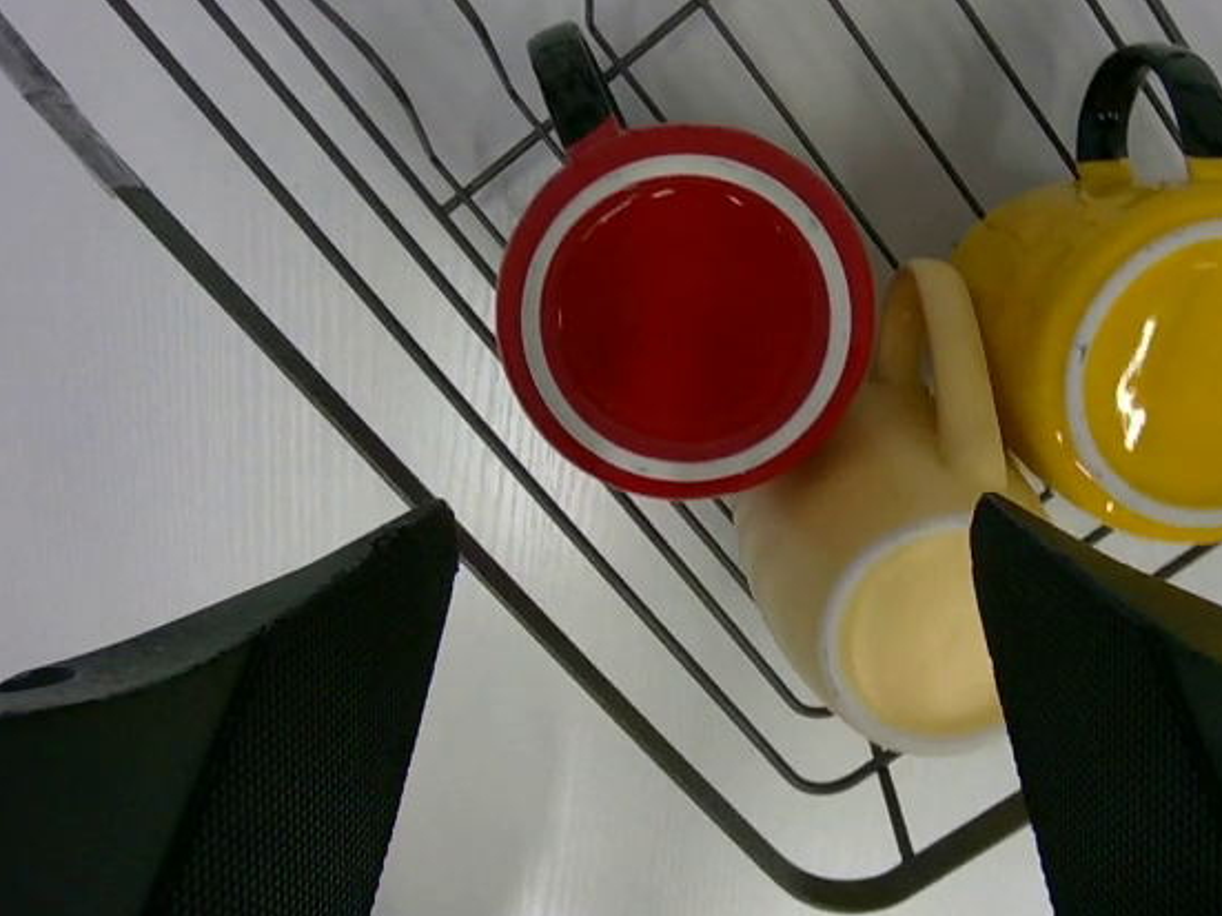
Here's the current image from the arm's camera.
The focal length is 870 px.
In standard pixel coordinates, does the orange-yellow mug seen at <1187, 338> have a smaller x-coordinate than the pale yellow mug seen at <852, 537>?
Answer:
no
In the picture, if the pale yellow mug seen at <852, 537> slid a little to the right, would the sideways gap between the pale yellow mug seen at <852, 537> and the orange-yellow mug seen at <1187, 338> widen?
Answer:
no
